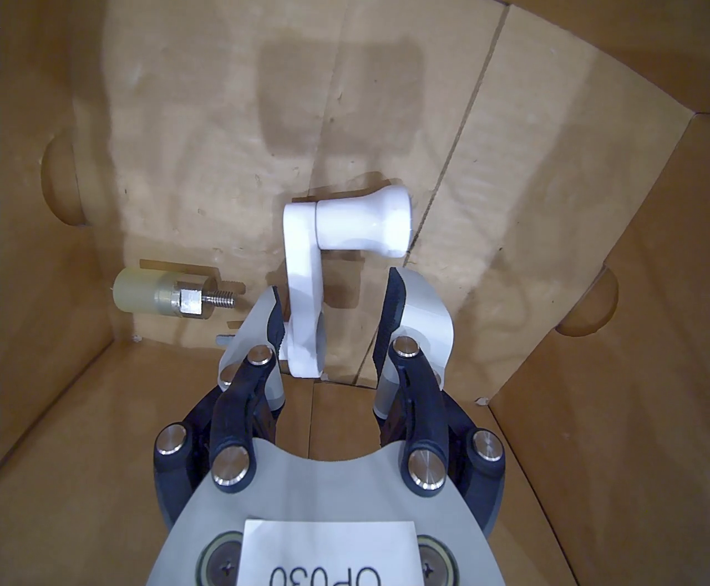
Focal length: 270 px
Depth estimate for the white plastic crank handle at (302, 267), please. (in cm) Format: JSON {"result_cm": 12.3}
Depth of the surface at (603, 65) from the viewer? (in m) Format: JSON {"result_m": 0.097}
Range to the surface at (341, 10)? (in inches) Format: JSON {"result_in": 3.8}
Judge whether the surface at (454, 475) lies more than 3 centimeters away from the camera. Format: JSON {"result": true}
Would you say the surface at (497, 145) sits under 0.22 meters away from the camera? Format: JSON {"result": true}
